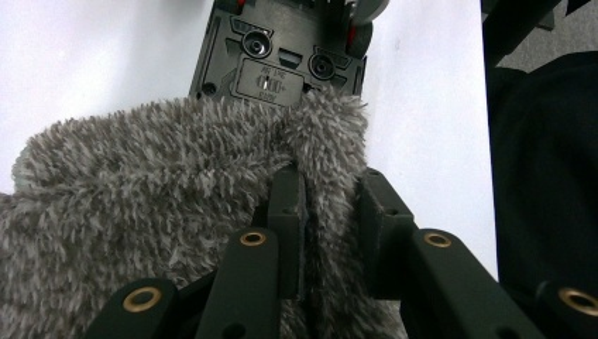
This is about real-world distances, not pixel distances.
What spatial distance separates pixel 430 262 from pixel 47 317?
0.102m

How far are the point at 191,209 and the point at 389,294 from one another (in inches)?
2.39

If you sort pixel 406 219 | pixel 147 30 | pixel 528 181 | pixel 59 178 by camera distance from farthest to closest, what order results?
pixel 528 181 → pixel 147 30 → pixel 59 178 → pixel 406 219

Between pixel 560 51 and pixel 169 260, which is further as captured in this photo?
pixel 560 51

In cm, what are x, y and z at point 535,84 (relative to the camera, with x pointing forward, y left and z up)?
(27.8, -21.6, 7.9)

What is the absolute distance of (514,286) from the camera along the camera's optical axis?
0.225m

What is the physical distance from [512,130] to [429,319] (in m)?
0.265

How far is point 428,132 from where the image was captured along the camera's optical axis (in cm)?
16.5

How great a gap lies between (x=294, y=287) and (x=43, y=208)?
7.7cm

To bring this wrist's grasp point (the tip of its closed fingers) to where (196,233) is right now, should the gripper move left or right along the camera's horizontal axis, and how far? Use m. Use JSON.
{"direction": "left", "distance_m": 0.041}

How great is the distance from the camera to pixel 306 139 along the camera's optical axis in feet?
0.304

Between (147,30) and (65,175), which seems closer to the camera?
(65,175)

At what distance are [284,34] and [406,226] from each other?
8.3 cm

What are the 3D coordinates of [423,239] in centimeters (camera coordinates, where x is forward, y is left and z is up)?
(6.8, -2.8, -1.5)

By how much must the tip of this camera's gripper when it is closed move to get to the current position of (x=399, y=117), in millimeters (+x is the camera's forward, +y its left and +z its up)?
(52, -45, 35)

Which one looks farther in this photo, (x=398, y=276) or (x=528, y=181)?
(x=528, y=181)

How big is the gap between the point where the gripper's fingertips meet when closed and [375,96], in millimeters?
78

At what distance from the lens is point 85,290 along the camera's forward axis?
87mm

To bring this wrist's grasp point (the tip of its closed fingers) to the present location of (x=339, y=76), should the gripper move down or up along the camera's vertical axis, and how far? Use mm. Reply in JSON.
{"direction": "up", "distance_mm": 48}

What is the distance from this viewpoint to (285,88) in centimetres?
11.2

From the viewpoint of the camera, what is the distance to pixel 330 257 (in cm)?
8.2

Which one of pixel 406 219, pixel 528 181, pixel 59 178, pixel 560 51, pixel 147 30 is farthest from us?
pixel 560 51

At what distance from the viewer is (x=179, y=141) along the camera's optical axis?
0.097 meters

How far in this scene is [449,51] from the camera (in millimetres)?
182

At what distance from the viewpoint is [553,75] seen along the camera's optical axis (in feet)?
0.914

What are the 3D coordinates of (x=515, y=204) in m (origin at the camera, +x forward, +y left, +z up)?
(0.242, -0.172, -0.027)

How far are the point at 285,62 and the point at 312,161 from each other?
4.5 cm
